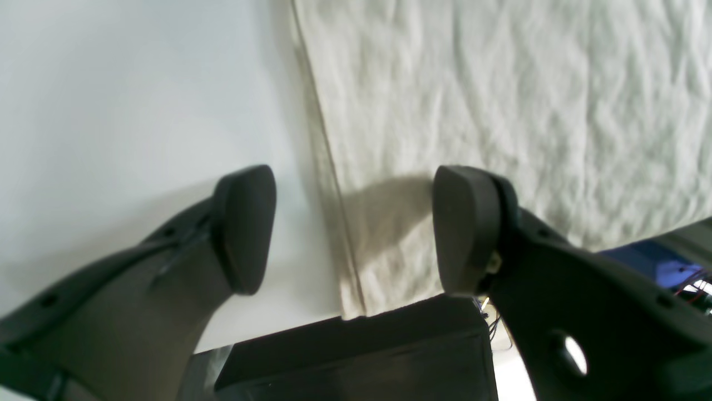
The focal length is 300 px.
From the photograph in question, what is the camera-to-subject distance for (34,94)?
0.104m

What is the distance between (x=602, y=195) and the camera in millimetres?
125

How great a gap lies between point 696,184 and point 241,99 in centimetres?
18.7

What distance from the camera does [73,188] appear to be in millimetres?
114

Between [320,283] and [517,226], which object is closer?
[517,226]

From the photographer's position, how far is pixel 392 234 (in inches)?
4.96

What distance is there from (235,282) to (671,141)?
0.170 meters

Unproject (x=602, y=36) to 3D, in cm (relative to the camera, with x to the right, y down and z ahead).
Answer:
(8.5, -5.9, 10.5)

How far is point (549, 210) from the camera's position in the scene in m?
0.126

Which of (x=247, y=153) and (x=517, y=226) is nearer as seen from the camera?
(x=517, y=226)

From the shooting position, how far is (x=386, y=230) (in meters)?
0.125

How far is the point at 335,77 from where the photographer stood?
0.105m

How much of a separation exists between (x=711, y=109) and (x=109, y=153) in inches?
9.07

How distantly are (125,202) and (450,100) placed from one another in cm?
12.9

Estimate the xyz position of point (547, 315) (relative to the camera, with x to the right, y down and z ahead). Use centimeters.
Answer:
(4.3, 2.6, 7.0)

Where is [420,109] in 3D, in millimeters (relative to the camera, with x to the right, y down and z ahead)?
(21, -34, 110)

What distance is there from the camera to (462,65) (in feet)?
0.346

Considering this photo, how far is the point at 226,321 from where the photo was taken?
0.133m

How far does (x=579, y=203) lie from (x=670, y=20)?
2.78 inches

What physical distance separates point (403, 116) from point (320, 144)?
32mm
